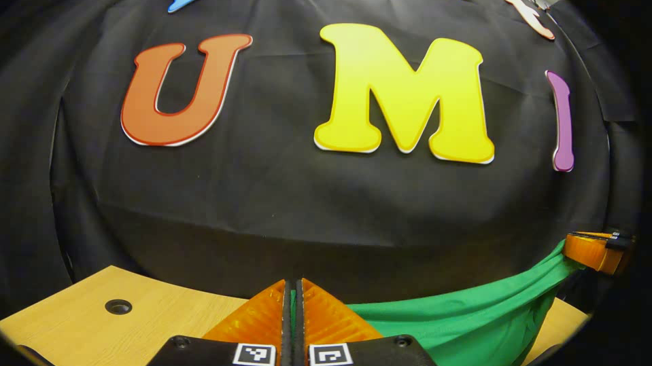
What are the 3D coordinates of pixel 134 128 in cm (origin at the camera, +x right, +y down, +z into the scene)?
(-40.1, -13.1, 31.4)

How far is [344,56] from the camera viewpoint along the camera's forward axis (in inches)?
13.07

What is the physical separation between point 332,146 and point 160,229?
37.1 cm

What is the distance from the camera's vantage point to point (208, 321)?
10.51 inches

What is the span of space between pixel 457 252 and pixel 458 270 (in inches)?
2.27

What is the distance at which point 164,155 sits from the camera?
1.072 feet

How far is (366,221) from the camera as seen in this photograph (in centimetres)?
33.8

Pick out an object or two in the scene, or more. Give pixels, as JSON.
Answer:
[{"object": "green shirt", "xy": [467, 331]}, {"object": "wooden table", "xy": [94, 331]}]

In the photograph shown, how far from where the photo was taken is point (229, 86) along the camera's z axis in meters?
0.338

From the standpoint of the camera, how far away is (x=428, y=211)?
0.334 m

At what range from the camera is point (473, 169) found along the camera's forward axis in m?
0.331

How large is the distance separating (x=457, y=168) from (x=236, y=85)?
429 mm

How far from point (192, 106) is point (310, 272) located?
40.9cm

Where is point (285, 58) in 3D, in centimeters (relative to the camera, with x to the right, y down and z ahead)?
(-6.8, -26.4, 34.0)

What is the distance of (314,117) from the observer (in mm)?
342
